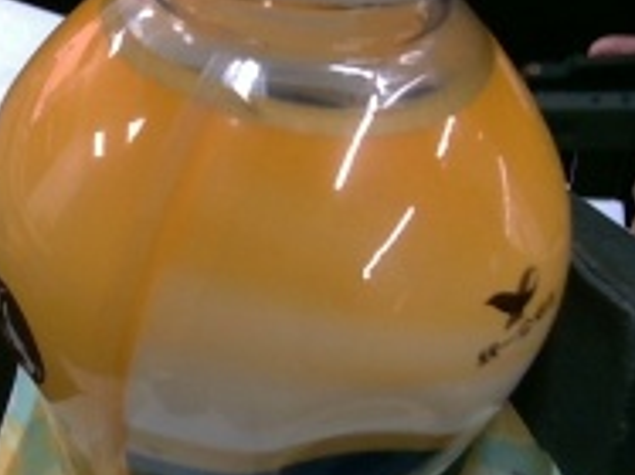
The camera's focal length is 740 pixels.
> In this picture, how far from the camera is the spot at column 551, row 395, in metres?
Looks like 0.088 metres.
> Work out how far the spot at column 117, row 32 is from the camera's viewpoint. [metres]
Roughly 0.062 metres from the viewpoint.
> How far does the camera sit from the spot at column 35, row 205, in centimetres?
The camera is 6.3 centimetres from the spot at column 35, row 205.
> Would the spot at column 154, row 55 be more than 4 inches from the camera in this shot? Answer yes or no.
no
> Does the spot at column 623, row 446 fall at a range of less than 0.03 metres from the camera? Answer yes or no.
no
